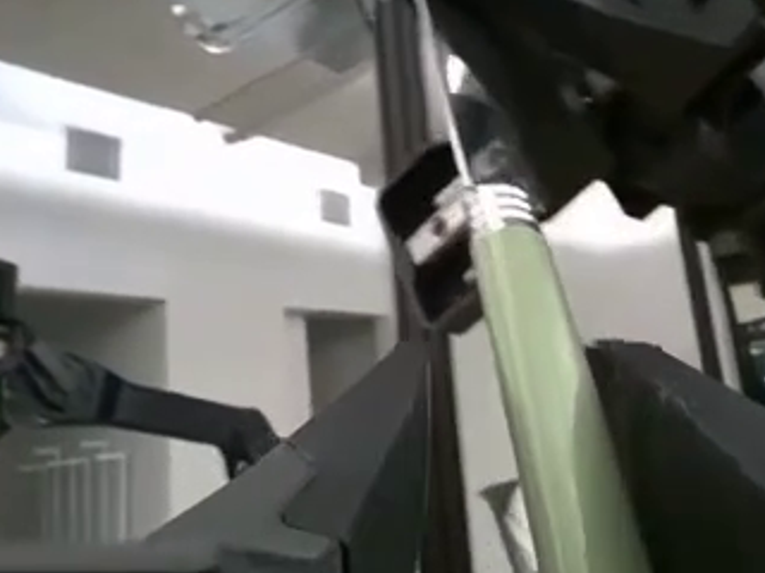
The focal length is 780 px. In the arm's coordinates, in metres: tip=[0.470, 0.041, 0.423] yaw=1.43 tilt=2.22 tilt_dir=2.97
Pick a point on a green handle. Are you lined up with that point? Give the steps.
Green handle: at (541, 421)
Spot straight below the gripper: (538, 379)
Gap right in the picture: about -0.001 m
Gap up in the picture: about -0.007 m
Picture right, in the arm's axes = (cos(yaw), sin(yaw)) = (cos(1.43), sin(1.43)) = (0.140, 0.990)
Picture up, in the arm's axes = (-sin(yaw), cos(yaw)) = (-0.990, 0.140)
Move = gap right * picture right + gap up * picture up = -0.001 * (0.140, 0.990) + (-0.007) * (-0.990, 0.140) = (0.007, -0.002) m
New position = tip + move = (0.470, 0.041) + (0.007, -0.002) = (0.477, 0.039) m
Length of the move = sqrt(0.007^2 + (-0.002)^2) = 0.007 m
Lined up (within 0.02 m)? 0.007 < 0.02, so yes
